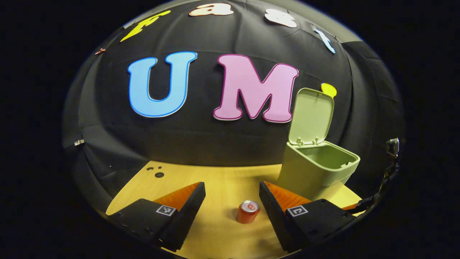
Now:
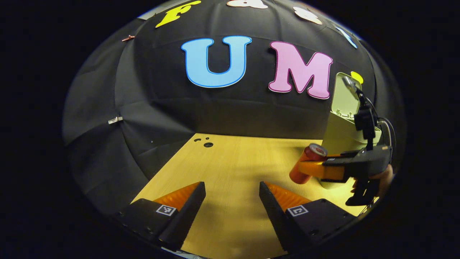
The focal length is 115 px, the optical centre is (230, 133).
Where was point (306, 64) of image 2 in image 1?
[262, 81]
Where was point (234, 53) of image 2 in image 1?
[175, 74]
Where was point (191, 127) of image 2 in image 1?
[143, 155]
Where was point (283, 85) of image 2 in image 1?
[231, 111]
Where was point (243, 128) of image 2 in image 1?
[192, 158]
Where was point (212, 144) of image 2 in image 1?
[163, 174]
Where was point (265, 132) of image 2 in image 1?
[217, 162]
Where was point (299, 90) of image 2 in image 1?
[252, 116]
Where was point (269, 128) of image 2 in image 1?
[221, 158]
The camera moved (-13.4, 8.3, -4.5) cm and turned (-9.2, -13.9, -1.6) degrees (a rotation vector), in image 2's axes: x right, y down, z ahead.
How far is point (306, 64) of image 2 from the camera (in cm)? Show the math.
Match in image 1: (262, 81)
Lens distortion: too large to triangulate
Depth ≈ 37.0 cm
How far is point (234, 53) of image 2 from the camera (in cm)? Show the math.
Match in image 1: (175, 74)
Lens distortion: too large to triangulate
Depth ≈ 39.6 cm
